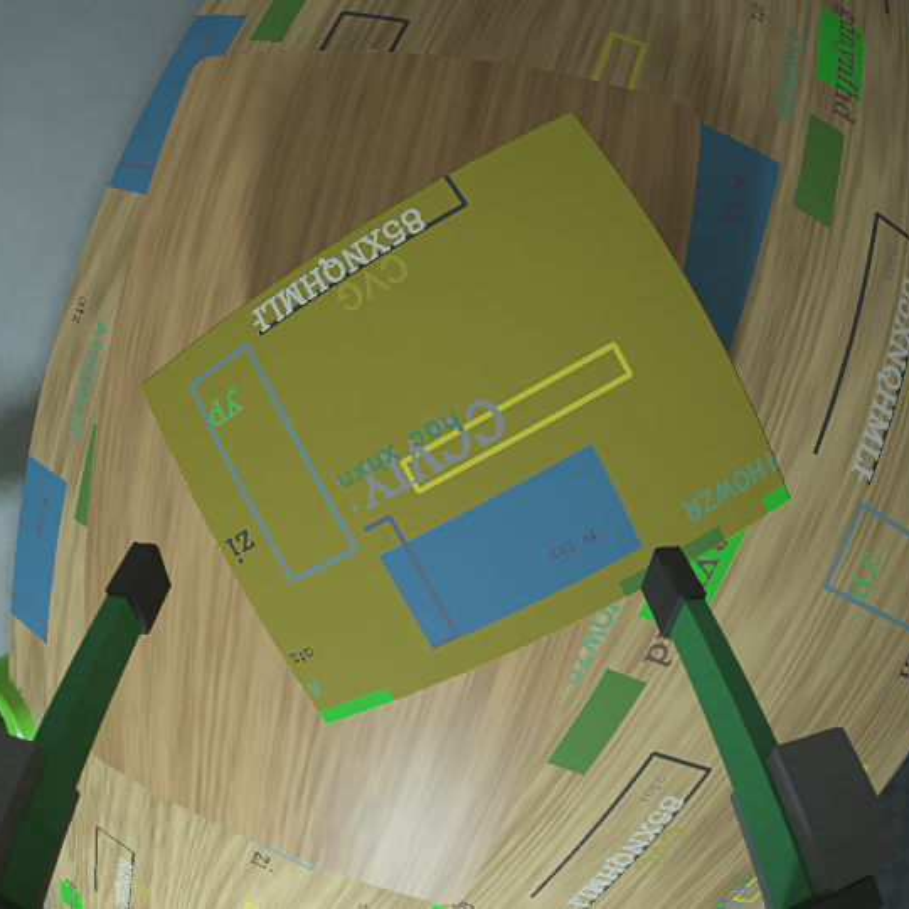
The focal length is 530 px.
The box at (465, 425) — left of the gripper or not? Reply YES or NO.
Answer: NO.
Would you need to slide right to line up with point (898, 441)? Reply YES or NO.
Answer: YES.
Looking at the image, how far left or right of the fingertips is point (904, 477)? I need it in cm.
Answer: Right: 26.9 centimeters.
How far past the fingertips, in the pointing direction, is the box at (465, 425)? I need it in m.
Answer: 0.065 meters.
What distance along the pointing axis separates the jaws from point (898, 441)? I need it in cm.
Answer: 9.9 centimeters.
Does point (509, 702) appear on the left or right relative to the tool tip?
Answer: Right.
